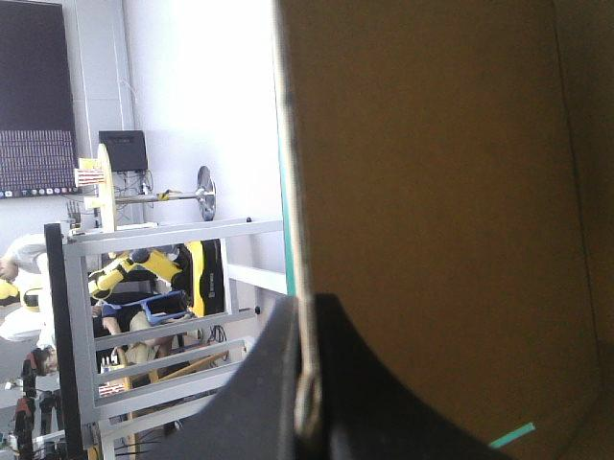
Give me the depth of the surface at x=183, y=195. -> 364.7 centimeters
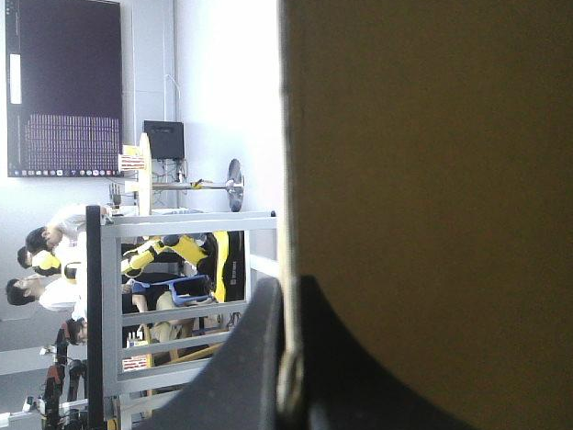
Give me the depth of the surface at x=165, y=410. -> 6.6 centimeters
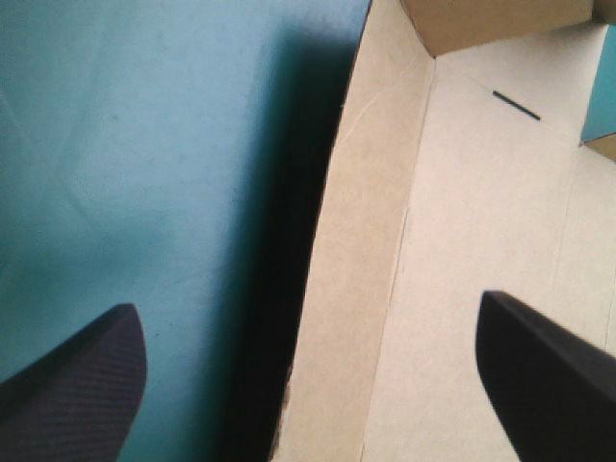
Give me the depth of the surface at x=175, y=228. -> 22.1 centimeters
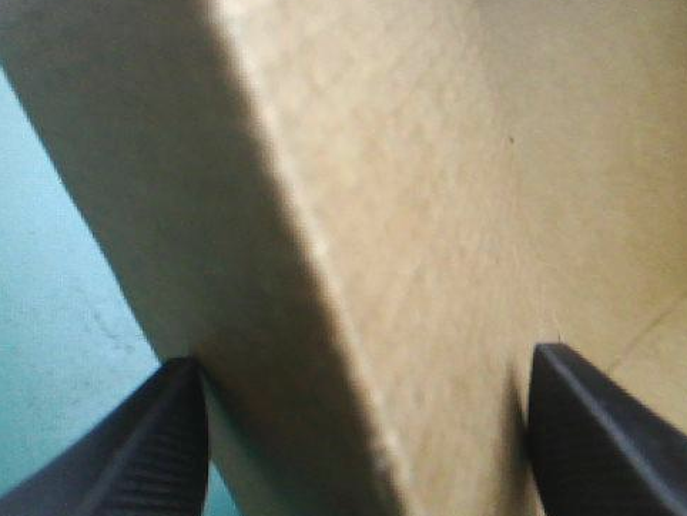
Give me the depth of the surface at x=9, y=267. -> 44.5 centimeters
